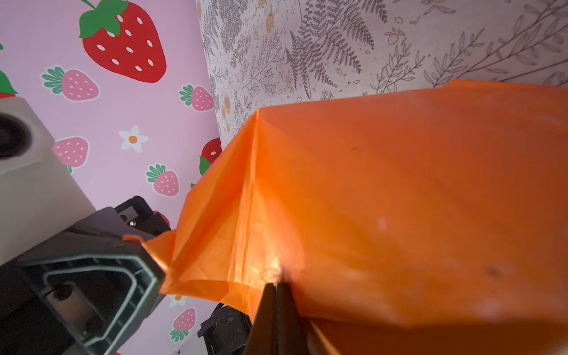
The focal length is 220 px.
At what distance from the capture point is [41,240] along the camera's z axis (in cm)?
12.9

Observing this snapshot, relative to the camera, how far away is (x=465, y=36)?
127 mm

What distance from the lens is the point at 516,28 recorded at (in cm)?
11.1

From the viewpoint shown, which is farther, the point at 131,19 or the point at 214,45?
the point at 131,19

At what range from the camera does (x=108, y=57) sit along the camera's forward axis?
50.8 cm

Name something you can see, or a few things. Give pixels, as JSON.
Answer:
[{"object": "paper", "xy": [410, 200]}]

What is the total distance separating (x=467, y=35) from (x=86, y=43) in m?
0.697

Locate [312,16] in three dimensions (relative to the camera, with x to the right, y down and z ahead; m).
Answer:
(0.029, -0.154, 0.222)

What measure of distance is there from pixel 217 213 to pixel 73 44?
25.88 inches

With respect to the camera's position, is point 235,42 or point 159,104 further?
point 159,104

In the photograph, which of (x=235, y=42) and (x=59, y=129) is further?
(x=59, y=129)

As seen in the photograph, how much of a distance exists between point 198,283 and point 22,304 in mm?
94

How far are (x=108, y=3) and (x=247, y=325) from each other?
73.3cm

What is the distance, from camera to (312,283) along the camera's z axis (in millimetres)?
74

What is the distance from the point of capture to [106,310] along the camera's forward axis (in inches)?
4.54

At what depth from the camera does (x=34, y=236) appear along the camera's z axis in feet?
0.413

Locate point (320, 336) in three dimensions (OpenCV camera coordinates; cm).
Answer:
(1.1, 4.4, 6.7)

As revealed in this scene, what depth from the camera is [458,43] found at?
0.131 m
